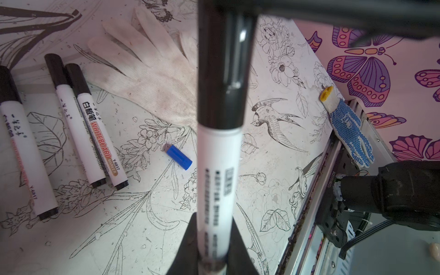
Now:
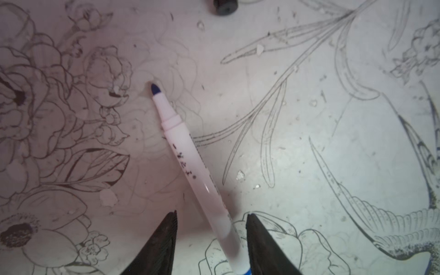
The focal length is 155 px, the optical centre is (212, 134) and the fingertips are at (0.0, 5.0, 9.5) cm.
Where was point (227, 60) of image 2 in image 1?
[74, 254]
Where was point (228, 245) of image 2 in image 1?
out of view
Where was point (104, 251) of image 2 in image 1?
out of view
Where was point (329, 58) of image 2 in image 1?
[144, 218]
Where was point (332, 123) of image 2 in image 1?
[159, 251]
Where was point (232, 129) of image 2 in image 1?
out of view
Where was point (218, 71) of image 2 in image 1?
[69, 264]
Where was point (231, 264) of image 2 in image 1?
out of view
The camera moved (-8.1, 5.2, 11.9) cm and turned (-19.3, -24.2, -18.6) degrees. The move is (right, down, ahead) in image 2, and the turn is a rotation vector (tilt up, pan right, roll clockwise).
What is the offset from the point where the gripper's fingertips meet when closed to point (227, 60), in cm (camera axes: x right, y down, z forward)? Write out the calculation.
In image 1: (74, 254)
Lens distortion: small, but non-square pixels can throw off triangulation
Estimated depth ~ 9.2 cm
Right of the camera ~ 0.9 cm
Down from the camera ~ -4.2 cm
From the fingertips = (right, down, depth) - fingertips = (0.9, -4.2, 9.2) - (0.0, 5.0, 9.5) = (0.9, -9.2, -0.3) cm
Would the fingertips close on that exact spot? no
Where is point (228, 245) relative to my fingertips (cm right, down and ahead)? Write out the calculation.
In image 1: out of view, so can't triangulate
Estimated depth ~ 10.2 cm
Right of the camera ~ 1.0 cm
Down from the camera ~ 6.9 cm
From the fingertips = (right, down, depth) - fingertips = (1.0, 6.9, 10.2) - (0.0, 5.0, 9.5) = (1.0, 1.9, 0.7) cm
Would the fingertips close on that exact spot? no
